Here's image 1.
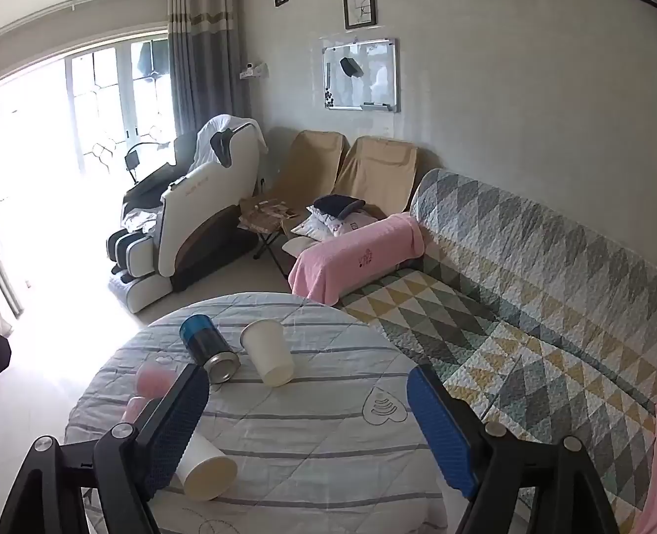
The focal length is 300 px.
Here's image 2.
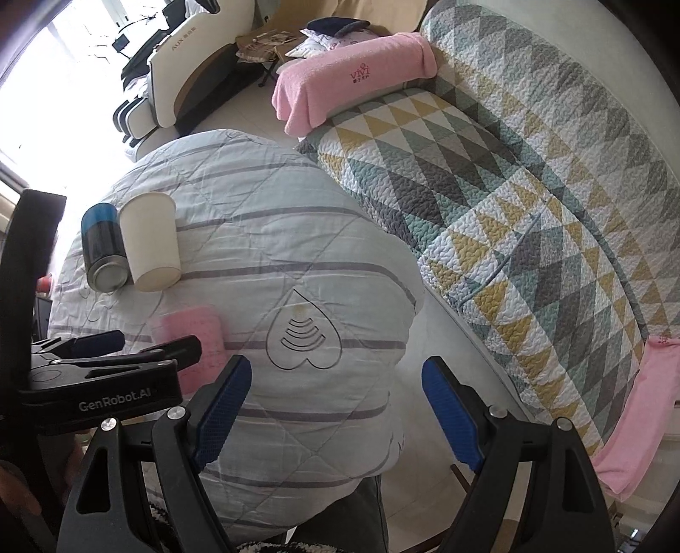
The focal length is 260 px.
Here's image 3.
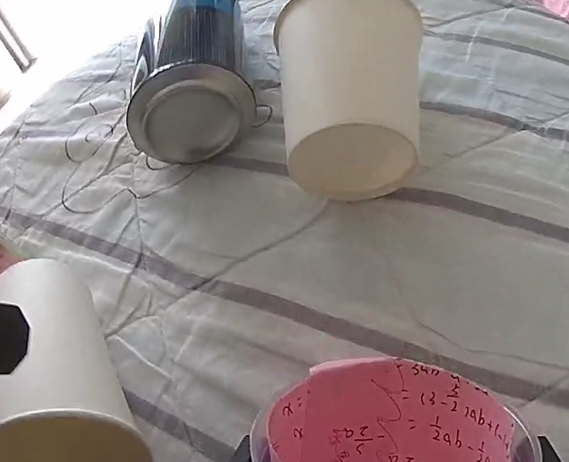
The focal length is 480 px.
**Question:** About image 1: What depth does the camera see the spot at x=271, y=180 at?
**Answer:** About 2636 mm.

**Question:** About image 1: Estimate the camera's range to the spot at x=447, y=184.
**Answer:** Roughly 1294 mm from the viewpoint.

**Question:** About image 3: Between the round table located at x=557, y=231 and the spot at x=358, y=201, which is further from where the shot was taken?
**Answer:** The spot at x=358, y=201, I'd say.

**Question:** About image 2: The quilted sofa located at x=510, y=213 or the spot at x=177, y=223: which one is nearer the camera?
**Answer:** It looks like the spot at x=177, y=223 is nearer.

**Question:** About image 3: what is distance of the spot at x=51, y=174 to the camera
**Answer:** I'd say 297 mm.

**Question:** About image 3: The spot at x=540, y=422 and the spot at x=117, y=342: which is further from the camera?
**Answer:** I think the spot at x=117, y=342.

